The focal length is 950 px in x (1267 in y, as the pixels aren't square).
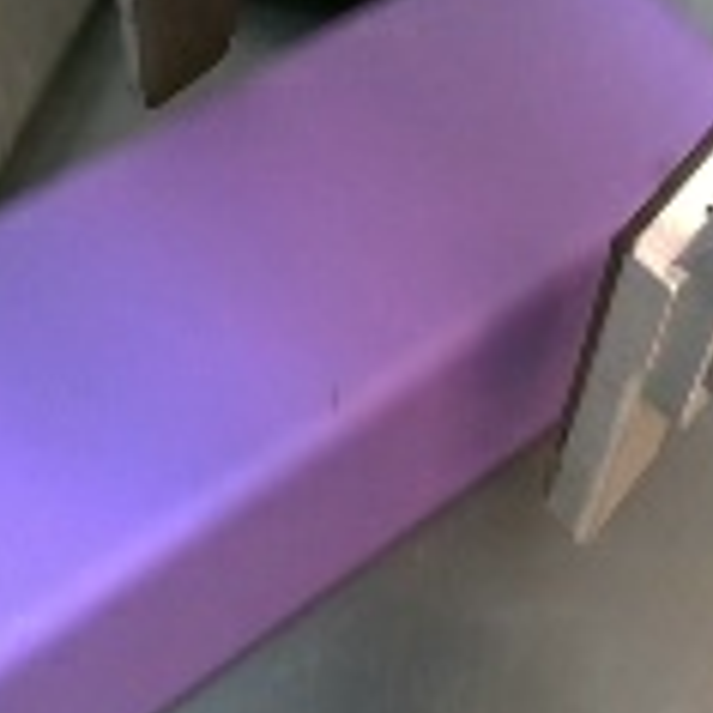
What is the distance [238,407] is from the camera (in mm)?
135

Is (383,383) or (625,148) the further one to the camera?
(625,148)

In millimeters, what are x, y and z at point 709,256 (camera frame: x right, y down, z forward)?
(40, -8, 111)

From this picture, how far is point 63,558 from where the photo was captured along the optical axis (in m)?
0.123

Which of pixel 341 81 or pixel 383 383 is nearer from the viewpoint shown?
pixel 383 383

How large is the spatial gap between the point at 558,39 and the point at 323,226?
5.3 centimetres

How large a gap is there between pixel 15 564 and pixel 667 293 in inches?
3.40

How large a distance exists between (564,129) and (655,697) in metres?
0.071

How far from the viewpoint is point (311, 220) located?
152 mm

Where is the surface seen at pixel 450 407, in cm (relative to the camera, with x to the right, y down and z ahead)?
(1.4, 0.6, 14.9)

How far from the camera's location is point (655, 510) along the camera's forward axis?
0.553 feet

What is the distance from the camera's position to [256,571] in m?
0.141

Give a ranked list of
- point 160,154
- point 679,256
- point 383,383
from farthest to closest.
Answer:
1. point 160,154
2. point 383,383
3. point 679,256

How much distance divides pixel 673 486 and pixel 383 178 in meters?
0.067

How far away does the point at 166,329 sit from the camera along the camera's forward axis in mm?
142

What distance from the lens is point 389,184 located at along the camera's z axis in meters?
0.156

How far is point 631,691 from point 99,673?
0.274 ft

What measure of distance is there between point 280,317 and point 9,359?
41 millimetres

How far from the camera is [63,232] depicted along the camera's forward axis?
15.0cm

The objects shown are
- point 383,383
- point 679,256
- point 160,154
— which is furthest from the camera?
point 160,154

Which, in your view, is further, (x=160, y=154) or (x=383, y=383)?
(x=160, y=154)

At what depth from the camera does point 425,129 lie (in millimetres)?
162

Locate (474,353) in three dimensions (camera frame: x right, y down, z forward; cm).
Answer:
(1.8, 0.0, 14.5)
